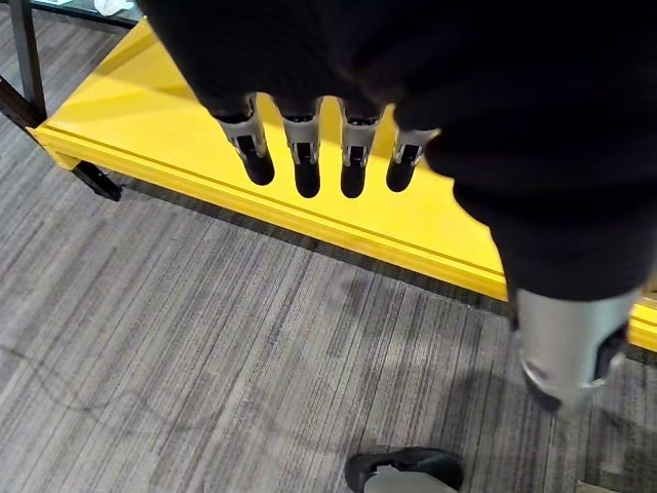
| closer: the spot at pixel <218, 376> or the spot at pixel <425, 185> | The spot at pixel <425, 185>. |
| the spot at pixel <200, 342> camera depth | 59.7 centimeters. |
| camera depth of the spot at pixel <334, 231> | 44.5 centimeters. |
